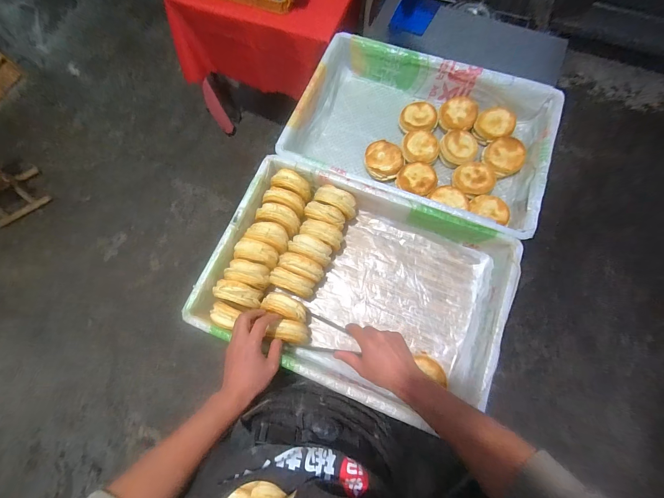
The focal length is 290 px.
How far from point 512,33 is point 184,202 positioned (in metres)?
1.661

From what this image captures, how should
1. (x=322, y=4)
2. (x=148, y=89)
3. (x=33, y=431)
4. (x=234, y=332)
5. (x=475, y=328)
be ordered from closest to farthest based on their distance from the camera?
1. (x=234, y=332)
2. (x=475, y=328)
3. (x=322, y=4)
4. (x=33, y=431)
5. (x=148, y=89)

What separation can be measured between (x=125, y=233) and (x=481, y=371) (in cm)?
181.0

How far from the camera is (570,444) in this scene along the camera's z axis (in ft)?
4.266

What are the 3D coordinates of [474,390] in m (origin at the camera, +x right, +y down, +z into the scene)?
(0.265, 0.263, 0.538)

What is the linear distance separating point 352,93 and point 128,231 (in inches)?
57.14

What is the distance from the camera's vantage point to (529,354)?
143.9 cm

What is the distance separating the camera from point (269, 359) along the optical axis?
0.518 metres

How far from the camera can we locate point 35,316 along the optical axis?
60.53 inches

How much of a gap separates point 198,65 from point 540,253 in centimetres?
222.1

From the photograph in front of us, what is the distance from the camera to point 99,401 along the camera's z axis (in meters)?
1.456

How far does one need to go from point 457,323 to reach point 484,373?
0.137m

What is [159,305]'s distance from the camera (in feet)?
5.126

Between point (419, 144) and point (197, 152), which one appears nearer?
point (419, 144)

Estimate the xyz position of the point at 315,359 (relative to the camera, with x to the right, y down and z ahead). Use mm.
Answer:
(-37, 246, 645)

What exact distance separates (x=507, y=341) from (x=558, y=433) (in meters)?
0.439

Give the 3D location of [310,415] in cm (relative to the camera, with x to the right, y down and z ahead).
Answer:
(-3.2, 25.5, 44.4)

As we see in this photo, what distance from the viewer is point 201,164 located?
1.787 metres

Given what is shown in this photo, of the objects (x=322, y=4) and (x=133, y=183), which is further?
(x=133, y=183)

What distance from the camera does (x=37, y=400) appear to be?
4.718 ft

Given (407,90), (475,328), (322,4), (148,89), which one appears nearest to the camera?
(475,328)

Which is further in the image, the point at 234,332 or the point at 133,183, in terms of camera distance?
the point at 133,183

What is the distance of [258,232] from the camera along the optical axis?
0.642m
